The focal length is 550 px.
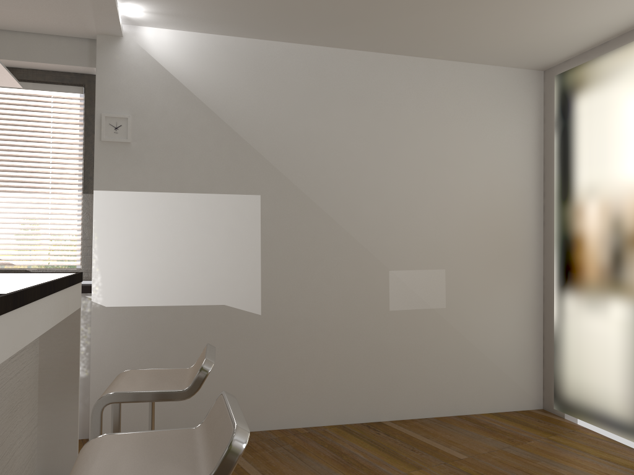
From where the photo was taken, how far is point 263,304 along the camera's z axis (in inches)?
152

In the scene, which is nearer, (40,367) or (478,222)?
(40,367)

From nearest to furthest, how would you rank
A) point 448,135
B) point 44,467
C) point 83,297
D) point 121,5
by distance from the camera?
point 44,467, point 121,5, point 83,297, point 448,135

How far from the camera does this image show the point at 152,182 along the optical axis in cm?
367

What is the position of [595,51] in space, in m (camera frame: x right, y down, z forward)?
(2.01, -1.34, 3.95)

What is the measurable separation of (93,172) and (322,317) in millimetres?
1907

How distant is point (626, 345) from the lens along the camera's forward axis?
361 centimetres

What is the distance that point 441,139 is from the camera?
13.9 ft

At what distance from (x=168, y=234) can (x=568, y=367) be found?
3.09 metres

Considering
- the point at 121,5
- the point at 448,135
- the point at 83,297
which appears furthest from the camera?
the point at 448,135

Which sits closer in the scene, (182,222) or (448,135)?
(182,222)

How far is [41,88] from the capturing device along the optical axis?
3.76 metres

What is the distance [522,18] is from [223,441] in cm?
324

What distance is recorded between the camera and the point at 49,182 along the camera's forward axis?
3.78 metres

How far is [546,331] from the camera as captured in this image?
441 cm

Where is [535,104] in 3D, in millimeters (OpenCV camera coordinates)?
(1775, -1080, 4466)

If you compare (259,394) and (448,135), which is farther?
(448,135)

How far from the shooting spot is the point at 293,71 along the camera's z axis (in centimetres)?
394

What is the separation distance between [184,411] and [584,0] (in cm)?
359

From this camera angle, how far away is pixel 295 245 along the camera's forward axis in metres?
3.92

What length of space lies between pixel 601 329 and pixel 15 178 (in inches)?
527

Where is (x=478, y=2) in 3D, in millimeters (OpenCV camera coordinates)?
(960, -1397, 3255)

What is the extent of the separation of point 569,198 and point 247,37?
2.66 m
